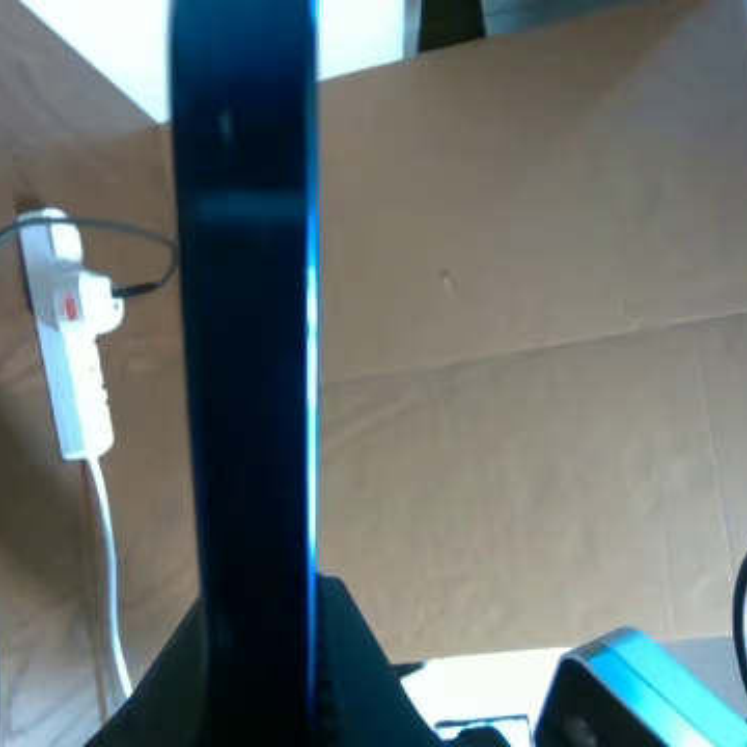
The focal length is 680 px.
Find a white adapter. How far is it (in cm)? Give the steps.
Position in the image: (77, 310)
Endpoints: (62, 224), (105, 450)
Apparent span = √((105 - 62)² + (450 - 224)²) = 230 px
True span ≈ 19.4 cm
Distance from the camera = focal length × true span / apparent span = 680 × 19.4 / 230 = 57.4 cm
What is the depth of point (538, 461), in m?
0.899
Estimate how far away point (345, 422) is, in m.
0.958
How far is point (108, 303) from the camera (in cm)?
55.4
